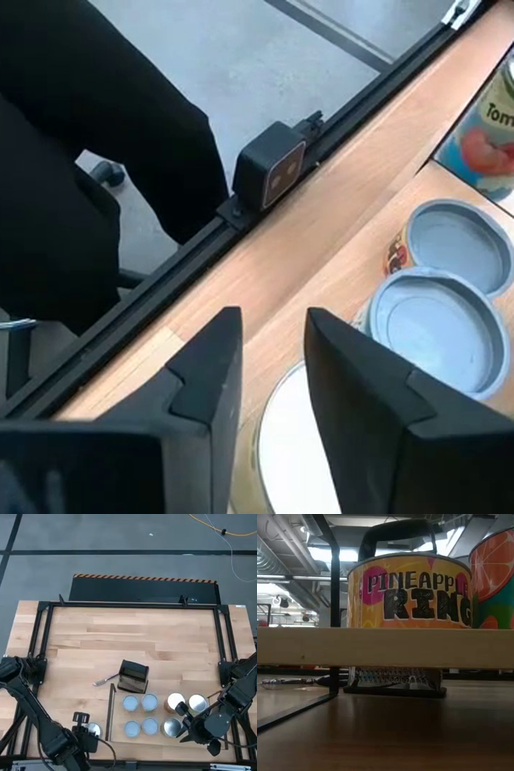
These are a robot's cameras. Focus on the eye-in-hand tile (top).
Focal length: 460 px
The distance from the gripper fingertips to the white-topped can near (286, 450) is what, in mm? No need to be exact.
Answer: 48 millimetres
